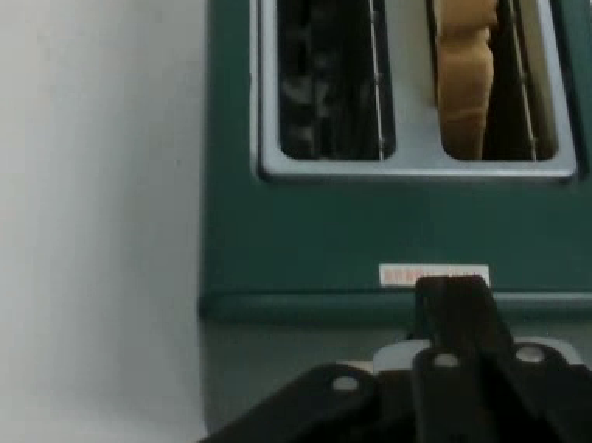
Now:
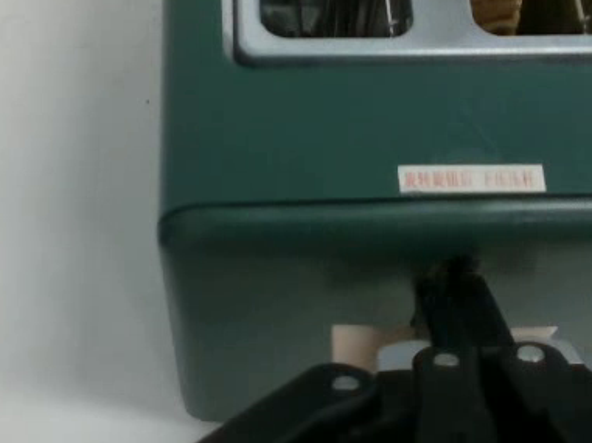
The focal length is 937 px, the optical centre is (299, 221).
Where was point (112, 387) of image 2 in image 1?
[146, 410]
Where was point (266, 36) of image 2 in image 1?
[283, 158]
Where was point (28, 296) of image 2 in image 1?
[77, 330]
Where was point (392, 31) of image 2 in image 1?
[381, 153]
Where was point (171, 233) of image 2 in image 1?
[209, 311]
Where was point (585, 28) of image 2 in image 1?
[533, 148]
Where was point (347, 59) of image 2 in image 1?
[344, 177]
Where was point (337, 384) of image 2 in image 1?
on the gripper
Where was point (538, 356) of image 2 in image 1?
on the gripper
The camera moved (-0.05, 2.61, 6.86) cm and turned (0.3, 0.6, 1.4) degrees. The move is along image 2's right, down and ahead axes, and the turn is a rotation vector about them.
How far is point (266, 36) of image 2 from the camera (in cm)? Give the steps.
Same point in image 1: (283, 158)
Lens distortion: small
With the camera's turn undone = (283, 158) rotated by (-0.3, -0.6, -1.4) degrees = (272, 163)
Parallax in y = 163 - 36 = 127 px
Pixels from centre = 163 - 221 = -58 px
Depth = (focal length * move down - pixels from centre * move ahead) / parallax = (937 * 2.61 - (-58) * 6.86) / 127 = (2445.57 - (-397.88)) / 127 = 2843.45 / 127 = 22.4 cm
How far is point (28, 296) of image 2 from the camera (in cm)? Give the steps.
Same point in image 1: (77, 330)
Lens distortion: small
With the camera's turn undone = (77, 330) rotated by (-0.3, -0.6, -1.4) degrees = (69, 341)
Parallax in y = 341 - 296 = 45 px
Pixels from centre = 341 - 221 = 120 px
Depth = (focal length * move down - pixels from centre * move ahead) / parallax = (937 * 2.61 - 120 * 6.86) / 45 = (2445.57 - 823.2) / 45 = 1622.37 / 45 = 36.1 cm
